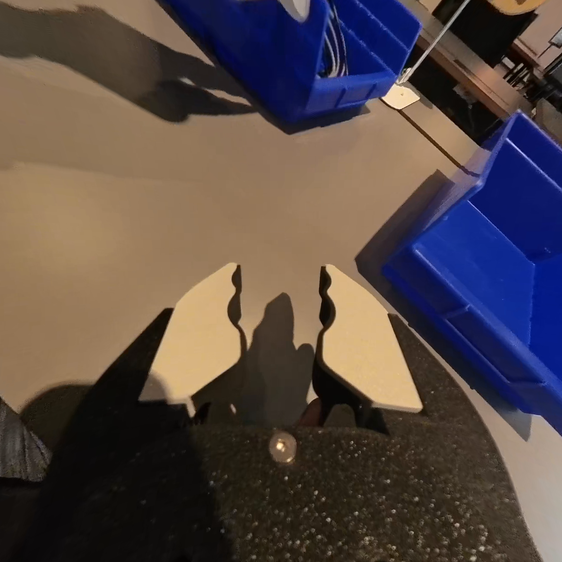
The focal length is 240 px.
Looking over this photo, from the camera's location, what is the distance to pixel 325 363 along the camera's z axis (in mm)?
70

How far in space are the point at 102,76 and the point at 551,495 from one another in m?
0.515

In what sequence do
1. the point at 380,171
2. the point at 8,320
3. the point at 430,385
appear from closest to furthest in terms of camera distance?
the point at 430,385
the point at 8,320
the point at 380,171

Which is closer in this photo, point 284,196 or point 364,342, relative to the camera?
point 364,342

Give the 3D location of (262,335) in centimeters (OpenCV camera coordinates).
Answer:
(-1.2, 3.7, 16.1)

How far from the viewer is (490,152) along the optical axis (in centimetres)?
19.6

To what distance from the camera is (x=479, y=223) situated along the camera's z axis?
350 mm

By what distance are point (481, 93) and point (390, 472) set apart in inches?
70.17

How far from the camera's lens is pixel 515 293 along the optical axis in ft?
0.991

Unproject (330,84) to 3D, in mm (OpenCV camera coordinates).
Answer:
(52, -207, 248)

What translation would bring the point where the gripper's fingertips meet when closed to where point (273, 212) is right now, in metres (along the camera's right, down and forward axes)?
(-0.006, -0.050, 0.068)

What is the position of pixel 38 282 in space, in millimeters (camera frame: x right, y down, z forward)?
(-130, 1, 127)

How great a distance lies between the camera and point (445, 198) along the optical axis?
21.2 centimetres

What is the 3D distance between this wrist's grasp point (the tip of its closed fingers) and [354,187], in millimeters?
185

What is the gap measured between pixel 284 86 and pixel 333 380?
0.295m

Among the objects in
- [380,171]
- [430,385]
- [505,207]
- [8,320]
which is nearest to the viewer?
[430,385]

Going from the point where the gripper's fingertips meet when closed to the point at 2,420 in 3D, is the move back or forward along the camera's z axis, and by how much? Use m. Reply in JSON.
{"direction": "forward", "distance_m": 0.049}

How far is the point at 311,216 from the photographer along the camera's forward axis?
0.227m

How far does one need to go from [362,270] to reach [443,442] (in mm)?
180

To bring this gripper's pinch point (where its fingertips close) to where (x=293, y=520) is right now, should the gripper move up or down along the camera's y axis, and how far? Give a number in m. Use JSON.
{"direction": "down", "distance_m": 0.051}

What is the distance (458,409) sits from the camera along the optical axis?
0.195 ft

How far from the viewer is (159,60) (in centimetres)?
24.0

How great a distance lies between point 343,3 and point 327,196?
326 mm

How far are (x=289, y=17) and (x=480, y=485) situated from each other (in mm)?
321

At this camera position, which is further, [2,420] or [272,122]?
[272,122]

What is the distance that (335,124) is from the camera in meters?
0.317

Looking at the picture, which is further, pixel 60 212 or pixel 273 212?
pixel 273 212
